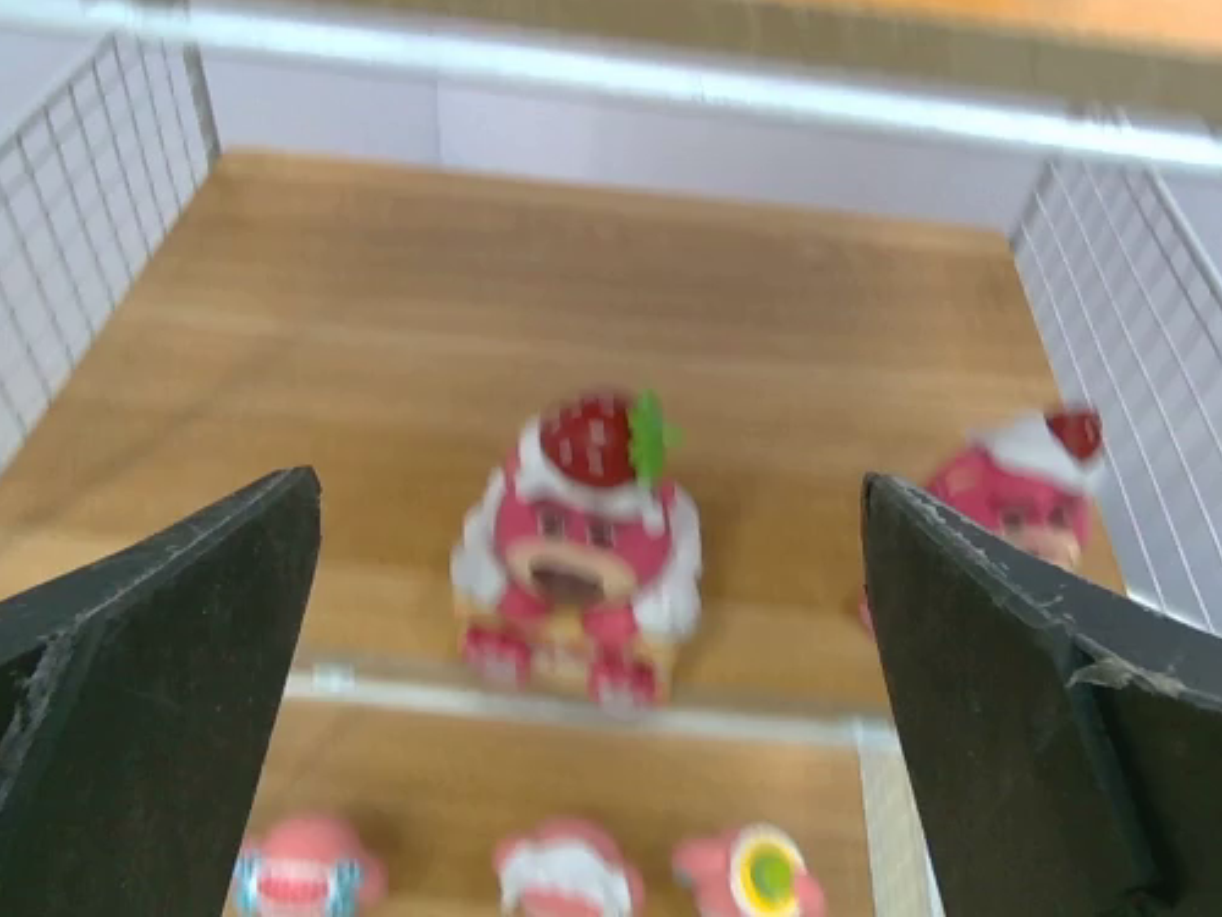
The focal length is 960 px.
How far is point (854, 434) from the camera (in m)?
0.273
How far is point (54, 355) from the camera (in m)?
0.260
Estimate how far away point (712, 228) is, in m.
0.336
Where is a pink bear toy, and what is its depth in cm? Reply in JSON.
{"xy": [751, 869], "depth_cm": 35.6}
